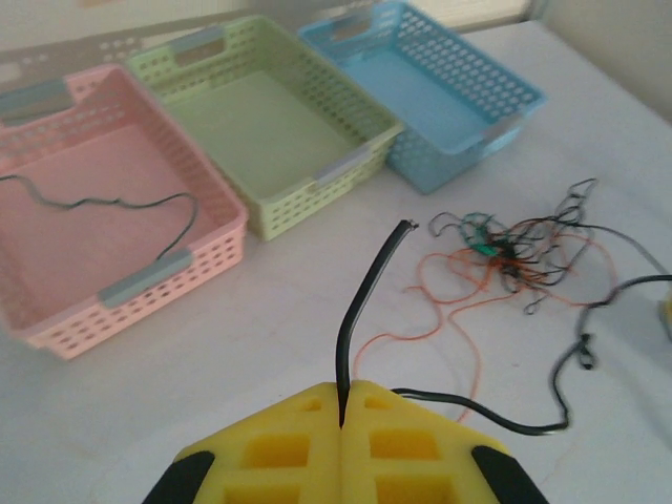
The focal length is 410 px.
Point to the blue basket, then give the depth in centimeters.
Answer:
(452, 156), 47.8 centimeters

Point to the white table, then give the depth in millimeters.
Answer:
(156,420), 357 millimeters

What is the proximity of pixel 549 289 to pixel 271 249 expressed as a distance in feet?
1.058

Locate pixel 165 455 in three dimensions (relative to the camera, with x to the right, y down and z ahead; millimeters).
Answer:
(-144, 171, 343)

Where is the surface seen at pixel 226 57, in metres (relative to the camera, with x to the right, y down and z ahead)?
(-0.157, -0.276, 0.582)

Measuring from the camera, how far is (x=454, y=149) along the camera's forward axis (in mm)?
464

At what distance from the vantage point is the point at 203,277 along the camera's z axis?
0.420 metres

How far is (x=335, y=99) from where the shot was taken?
549mm

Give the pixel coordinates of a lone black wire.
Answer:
[154, 204]

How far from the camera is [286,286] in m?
0.442

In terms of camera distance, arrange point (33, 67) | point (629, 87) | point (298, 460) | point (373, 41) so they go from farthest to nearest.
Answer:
point (629, 87), point (373, 41), point (33, 67), point (298, 460)

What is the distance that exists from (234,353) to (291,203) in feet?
0.533

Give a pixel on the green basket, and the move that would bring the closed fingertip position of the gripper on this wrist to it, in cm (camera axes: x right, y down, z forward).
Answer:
(327, 172), offset (-1.1, -11.6, 33.3)

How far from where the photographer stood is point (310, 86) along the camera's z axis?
22.68 inches

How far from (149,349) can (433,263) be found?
1.025ft

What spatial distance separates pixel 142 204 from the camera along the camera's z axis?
0.477m

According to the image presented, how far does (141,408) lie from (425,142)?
1.296 ft

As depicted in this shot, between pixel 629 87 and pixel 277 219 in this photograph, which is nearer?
pixel 277 219

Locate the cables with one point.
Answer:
(515, 246)

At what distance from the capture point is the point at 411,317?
1.433ft

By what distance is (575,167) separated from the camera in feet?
1.949

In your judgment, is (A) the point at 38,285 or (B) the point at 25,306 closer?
(B) the point at 25,306

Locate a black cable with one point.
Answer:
(362, 303)
